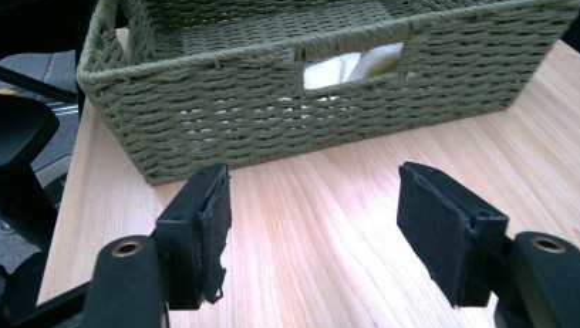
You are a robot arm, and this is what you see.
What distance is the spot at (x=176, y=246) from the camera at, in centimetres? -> around 6.9 cm
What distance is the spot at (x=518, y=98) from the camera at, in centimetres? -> around 34.3 cm
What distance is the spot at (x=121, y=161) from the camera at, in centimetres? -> around 29.9 cm
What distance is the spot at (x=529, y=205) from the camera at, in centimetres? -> around 26.4 cm
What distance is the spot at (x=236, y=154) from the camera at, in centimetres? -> around 27.4 cm
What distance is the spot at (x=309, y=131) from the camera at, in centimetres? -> around 27.7 cm
